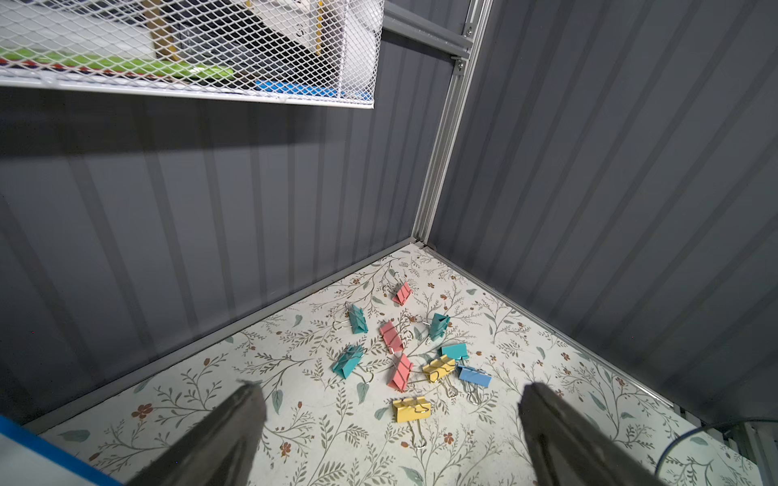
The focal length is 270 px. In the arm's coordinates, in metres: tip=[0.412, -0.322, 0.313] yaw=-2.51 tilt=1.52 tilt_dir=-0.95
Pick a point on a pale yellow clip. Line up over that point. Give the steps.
Pale yellow clip: at (414, 409)
Spot straight below the gripper: below the picture
Offset right in the picture ≈ 0.071 m
Offset up in the picture ≈ 0.165 m
Picture right, in the arm's axes = (cos(yaw), sin(yaw)) = (cos(-2.51), sin(-2.51)) = (-0.807, -0.590)
Picture up, in the arm's axes = (-sin(yaw), cos(yaw)) = (0.590, -0.807)
Move = offset right × picture right + offset up × picture up = 0.071 × (-0.807, -0.590) + 0.165 × (0.590, -0.807) = (0.040, -0.175) m
Goal = tip + move = (0.412, -0.322) + (0.040, -0.175) = (0.452, -0.497) m
Distance to move = √(0.040² + (-0.175)²) = 0.180 m
Already lined up (within 0.02 m)? 0.180 ≥ 0.02, so no
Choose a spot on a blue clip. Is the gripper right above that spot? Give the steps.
Blue clip: at (352, 355)
Spot straight below the gripper: below the picture
Offset right in the picture ≈ -0.024 m
Offset up in the picture ≈ 0.228 m
Picture right, in the arm's axes = (cos(yaw), sin(yaw)) = (cos(-2.51), sin(-2.51)) = (-0.807, -0.590)
Picture up, in the arm's axes = (-sin(yaw), cos(yaw)) = (0.590, -0.807)
Move = offset right × picture right + offset up × picture up = -0.024 × (-0.807, -0.590) + 0.228 × (0.590, -0.807) = (0.154, -0.170) m
Goal = tip + move = (0.412, -0.322) + (0.154, -0.170) = (0.566, -0.492) m
Distance to move = √(0.154² + (-0.170)²) = 0.229 m
Lined up (within 0.02 m)? 0.229 ≥ 0.02, so no
